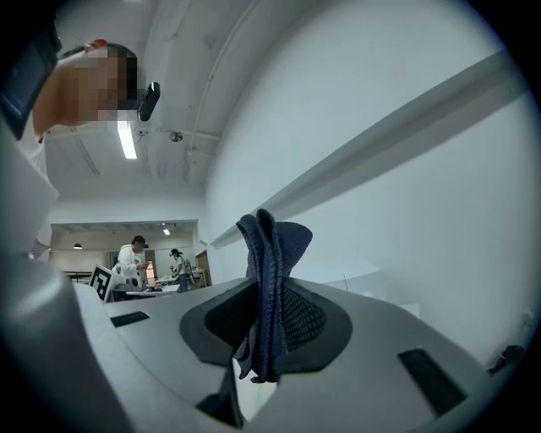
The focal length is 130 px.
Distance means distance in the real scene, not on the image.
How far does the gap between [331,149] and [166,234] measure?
6300 millimetres

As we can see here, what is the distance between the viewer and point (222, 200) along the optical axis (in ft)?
6.044

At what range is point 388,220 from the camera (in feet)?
1.577

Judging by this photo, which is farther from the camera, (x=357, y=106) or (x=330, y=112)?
(x=330, y=112)

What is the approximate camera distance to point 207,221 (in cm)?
287.1

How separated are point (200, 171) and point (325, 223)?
3005mm

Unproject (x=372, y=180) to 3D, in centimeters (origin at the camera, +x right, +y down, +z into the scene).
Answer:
(51.5, -17.0, 53.5)

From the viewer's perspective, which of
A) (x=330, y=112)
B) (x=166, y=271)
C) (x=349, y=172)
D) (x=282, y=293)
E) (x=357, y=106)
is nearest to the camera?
(x=282, y=293)

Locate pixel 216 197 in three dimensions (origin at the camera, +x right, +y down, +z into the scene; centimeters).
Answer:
(-93.5, -29.4, 213.3)

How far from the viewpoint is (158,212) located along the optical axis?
93.69 inches

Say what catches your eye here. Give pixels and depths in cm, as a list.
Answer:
- cloth (275, 244): 9.8 cm

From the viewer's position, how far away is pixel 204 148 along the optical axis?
2119 millimetres

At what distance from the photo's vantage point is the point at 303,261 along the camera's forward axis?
90.1 centimetres

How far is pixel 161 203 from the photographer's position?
2.477 m

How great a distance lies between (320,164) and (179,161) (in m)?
3.096

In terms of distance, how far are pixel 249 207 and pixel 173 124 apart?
2.070 meters

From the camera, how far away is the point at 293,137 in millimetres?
725

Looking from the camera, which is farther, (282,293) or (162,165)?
(162,165)
